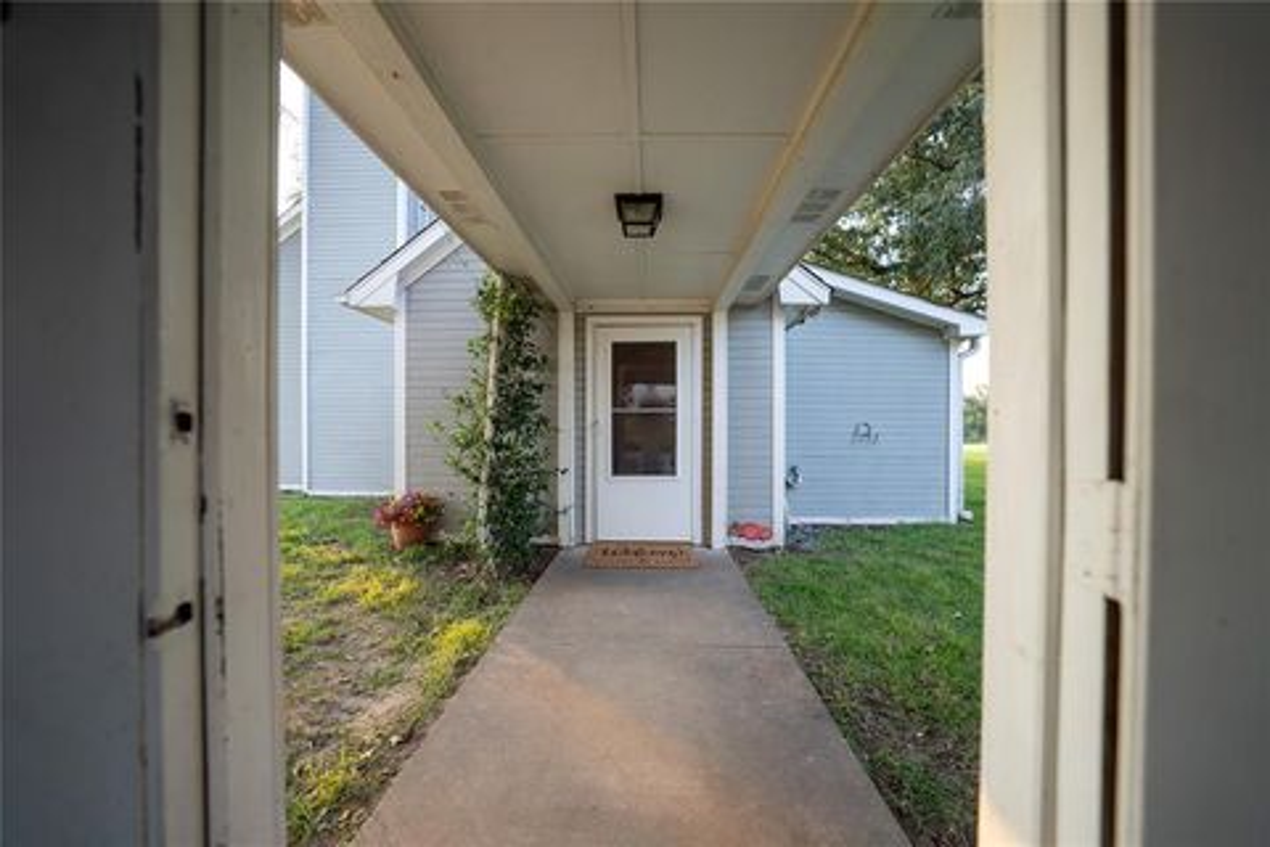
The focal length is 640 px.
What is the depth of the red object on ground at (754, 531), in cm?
580.5
